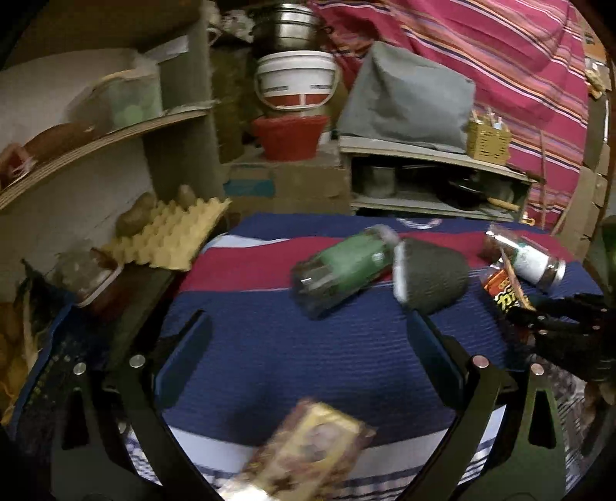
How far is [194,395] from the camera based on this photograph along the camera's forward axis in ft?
0.523

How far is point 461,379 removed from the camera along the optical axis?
0.190 ft

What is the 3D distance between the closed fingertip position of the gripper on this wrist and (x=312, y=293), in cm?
8.4

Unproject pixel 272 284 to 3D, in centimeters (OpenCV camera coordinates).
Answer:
(-4.2, 4.5, 27.8)

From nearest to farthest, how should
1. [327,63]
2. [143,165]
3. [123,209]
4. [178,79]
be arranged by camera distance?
[178,79]
[123,209]
[143,165]
[327,63]

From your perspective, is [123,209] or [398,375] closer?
[398,375]

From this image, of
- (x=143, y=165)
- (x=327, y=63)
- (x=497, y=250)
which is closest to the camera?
(x=497, y=250)

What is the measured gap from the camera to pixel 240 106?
0.797 meters

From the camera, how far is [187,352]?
8.0 cm

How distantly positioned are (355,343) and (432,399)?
0.093 metres

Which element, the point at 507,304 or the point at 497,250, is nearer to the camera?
the point at 507,304

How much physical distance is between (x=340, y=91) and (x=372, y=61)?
20.3 centimetres

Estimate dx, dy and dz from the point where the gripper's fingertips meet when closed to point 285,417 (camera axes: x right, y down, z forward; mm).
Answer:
(-18, 99, 21)

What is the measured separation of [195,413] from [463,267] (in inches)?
11.42

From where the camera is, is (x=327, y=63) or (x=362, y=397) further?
(x=327, y=63)

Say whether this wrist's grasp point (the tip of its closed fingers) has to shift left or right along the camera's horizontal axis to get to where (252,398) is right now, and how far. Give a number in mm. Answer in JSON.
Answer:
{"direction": "left", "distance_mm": 46}

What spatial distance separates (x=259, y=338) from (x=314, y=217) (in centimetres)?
22.1

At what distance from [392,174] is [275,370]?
2.525 feet

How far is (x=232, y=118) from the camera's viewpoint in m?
0.699

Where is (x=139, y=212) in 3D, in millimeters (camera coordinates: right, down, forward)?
(-437, -87, 500)

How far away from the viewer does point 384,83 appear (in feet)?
2.083

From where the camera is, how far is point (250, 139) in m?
0.905

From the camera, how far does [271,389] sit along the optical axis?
0.173 meters

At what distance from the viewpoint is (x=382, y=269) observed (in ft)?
0.852

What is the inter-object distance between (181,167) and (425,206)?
2.655ft

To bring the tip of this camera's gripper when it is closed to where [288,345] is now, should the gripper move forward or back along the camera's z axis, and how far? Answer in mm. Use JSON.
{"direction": "forward", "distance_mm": 81}

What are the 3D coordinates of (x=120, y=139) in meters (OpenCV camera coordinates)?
(-0.299, -0.170, 0.262)
